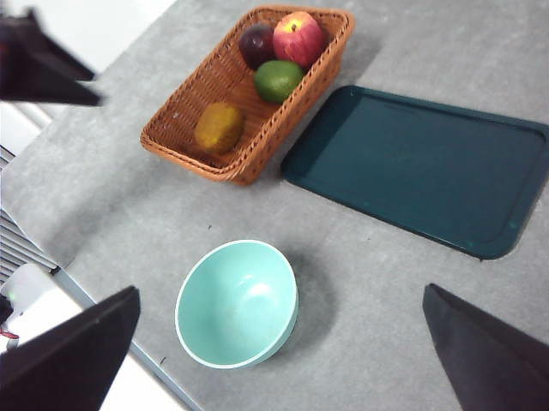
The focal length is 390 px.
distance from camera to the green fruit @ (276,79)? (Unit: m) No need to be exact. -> Roughly 0.50 metres.
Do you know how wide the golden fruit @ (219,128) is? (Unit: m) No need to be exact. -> Roughly 0.06 metres.
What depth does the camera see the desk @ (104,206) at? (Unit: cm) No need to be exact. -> Roughly 57 centimetres.
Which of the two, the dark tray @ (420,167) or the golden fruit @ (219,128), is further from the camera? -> The golden fruit.
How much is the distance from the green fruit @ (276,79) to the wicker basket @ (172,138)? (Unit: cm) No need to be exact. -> Roughly 17 centimetres.
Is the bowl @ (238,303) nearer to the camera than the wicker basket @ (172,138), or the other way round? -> The bowl.
